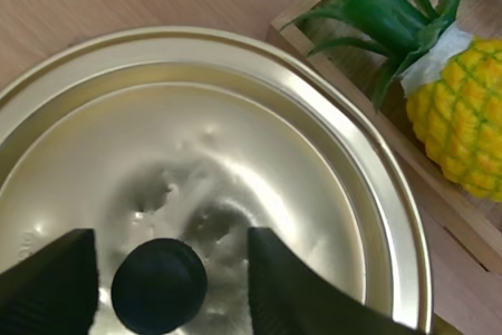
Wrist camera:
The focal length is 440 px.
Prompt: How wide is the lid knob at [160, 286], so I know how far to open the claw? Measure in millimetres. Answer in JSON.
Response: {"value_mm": 27}

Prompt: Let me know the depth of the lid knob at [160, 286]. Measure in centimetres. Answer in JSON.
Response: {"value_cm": 11.6}

